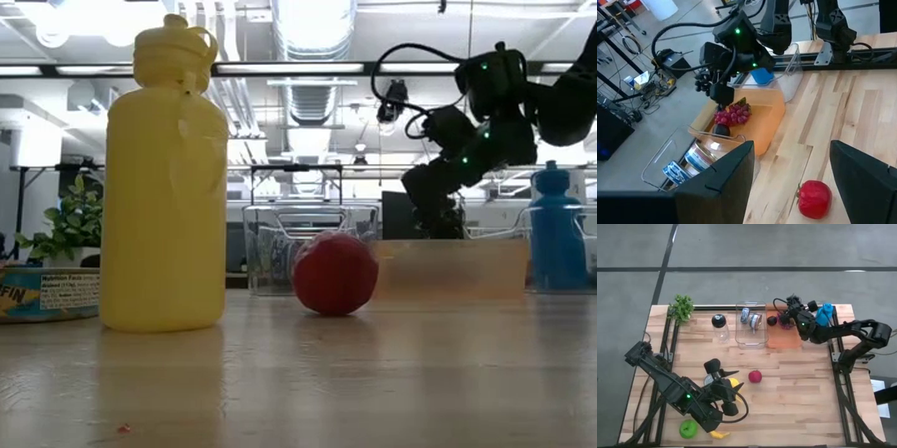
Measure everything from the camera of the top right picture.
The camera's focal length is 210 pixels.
<question>Compute the displacement from the fingertips to the red apple at (815, 199) in the end-effector frame. [centimetres] Round it.</question>
<answer>Move 6 centimeters right, 21 centimeters down and 19 centimeters forward.</answer>
